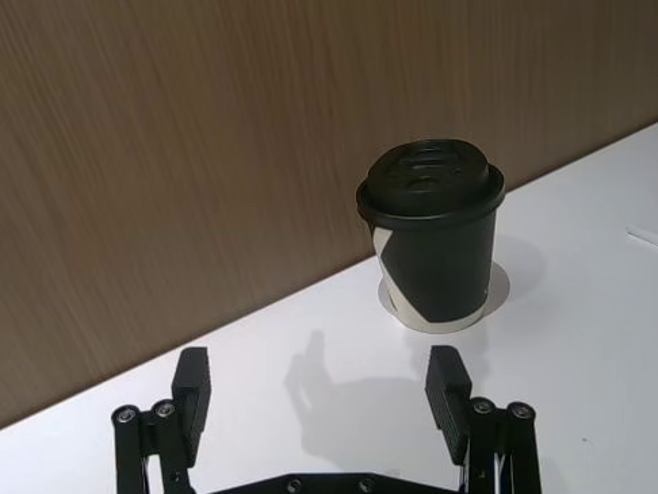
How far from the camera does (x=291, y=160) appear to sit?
392mm

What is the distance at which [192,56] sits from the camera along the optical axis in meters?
0.330

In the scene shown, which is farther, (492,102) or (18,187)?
(492,102)

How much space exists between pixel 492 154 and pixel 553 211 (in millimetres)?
73

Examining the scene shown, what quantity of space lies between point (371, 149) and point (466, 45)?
0.369 feet

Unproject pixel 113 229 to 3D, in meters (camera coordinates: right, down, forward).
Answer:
(-0.143, -0.012, 0.345)

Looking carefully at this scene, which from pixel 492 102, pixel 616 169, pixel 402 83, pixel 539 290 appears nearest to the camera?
pixel 539 290

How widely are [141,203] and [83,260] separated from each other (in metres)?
0.053

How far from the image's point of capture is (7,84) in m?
0.286

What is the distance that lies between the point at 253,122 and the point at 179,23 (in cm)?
7.9

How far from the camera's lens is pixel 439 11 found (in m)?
0.405

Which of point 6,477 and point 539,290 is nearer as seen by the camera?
point 6,477

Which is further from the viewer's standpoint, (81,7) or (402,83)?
(402,83)

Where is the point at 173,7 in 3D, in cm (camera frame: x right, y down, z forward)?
(-9.3, -14.3, 31.5)

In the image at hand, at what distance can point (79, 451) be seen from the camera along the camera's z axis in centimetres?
32.2

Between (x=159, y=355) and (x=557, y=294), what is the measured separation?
0.290 metres

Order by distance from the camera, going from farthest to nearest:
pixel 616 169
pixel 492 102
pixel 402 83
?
1. pixel 616 169
2. pixel 492 102
3. pixel 402 83

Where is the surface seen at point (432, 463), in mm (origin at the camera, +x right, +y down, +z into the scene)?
(53, 111, 274)

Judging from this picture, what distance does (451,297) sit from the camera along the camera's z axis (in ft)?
1.107

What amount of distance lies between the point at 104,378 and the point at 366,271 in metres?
0.218

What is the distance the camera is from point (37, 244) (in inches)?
12.76

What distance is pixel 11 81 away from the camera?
0.286 m

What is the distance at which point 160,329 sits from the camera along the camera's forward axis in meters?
0.389
